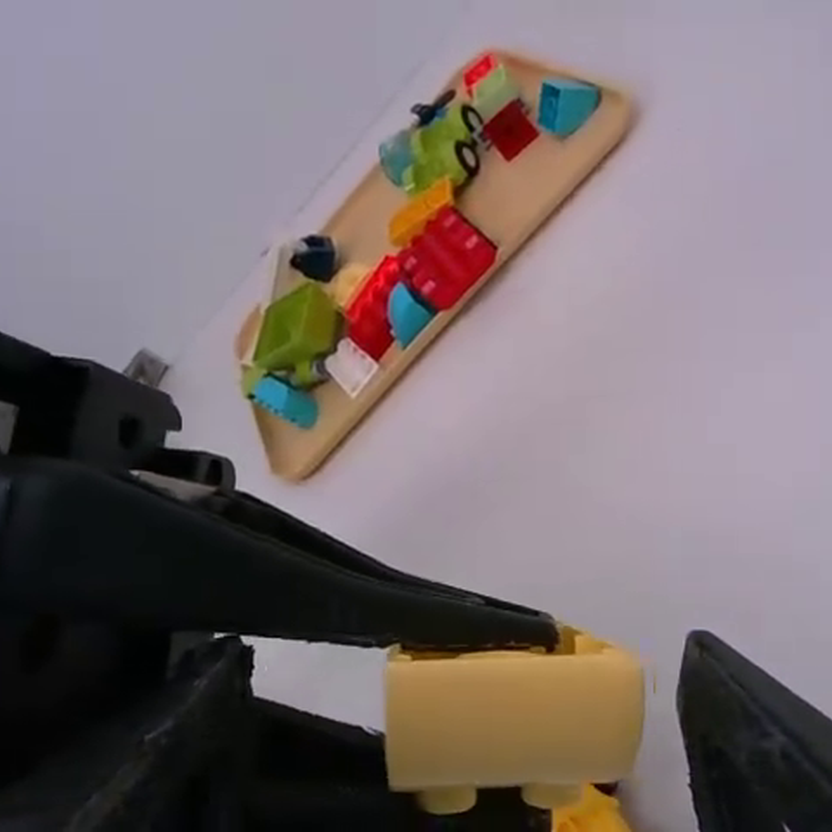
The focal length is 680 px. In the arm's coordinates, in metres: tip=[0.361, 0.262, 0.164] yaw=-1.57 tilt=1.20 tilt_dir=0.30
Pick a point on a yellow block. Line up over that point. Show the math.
Yellow block: pixel (512, 718)
Going straight down, the gripper lands at: (466, 673)
Gap right in the picture ≈ 0.007 m
Gap up in the picture ≈ -0.007 m
Picture right, in the arm's axes = (cos(yaw), sin(yaw)) = (cos(-1.57), sin(-1.57)) = (0.001, -1.000)
Picture up, in the arm's axes = (-sin(yaw), cos(yaw)) = (1.000, 0.001)
Move = gap right * picture right + gap up * picture up = 0.007 * (0.001, -1.000) + (-0.007) * (1.000, 0.001) = (-0.007, -0.007) m
New position = tip + move = (0.361, 0.262) + (-0.007, -0.007) = (0.354, 0.255) m
Length of the move = sqrt((-0.007)^2 + (-0.007)^2) = 0.010 m
Already lined up (within 0.02 m)? 0.010 < 0.02, so yes
